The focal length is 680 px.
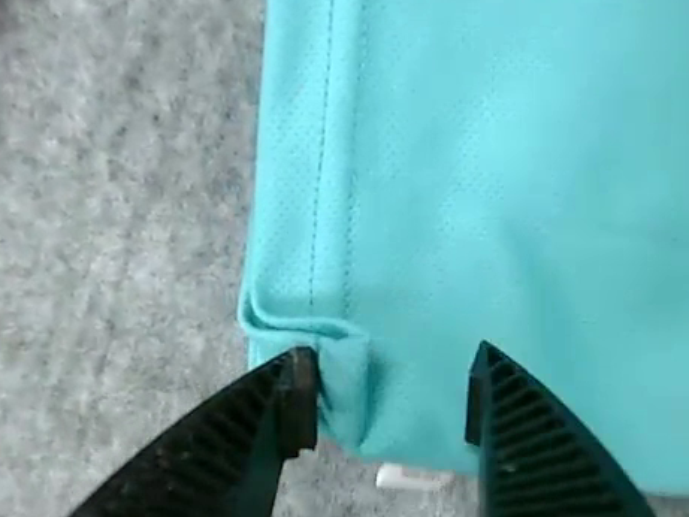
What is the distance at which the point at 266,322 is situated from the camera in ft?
0.448

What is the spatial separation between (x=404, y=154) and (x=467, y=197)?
1.5cm

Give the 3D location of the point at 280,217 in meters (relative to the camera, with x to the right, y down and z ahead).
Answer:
(-0.013, -0.008, 0.136)

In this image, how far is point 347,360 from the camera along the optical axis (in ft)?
0.438

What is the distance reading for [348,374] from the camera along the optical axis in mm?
133

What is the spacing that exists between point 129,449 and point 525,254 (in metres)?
0.095

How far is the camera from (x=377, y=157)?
0.448 ft

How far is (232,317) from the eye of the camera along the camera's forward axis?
145 mm

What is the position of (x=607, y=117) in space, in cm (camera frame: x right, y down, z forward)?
(5.3, -2.9, 13.9)

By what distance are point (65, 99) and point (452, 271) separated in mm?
86

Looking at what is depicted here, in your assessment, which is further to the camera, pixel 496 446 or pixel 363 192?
pixel 363 192

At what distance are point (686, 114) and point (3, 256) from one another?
0.144 meters

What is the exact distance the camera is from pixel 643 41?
0.448 ft

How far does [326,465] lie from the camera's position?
0.150 metres

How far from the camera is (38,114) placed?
139mm

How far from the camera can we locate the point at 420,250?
13.7 centimetres

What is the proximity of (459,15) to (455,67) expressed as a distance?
10mm

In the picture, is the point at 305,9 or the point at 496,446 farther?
the point at 305,9

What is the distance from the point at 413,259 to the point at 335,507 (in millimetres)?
59

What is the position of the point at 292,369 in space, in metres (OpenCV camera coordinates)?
(-0.009, 0.020, 0.123)
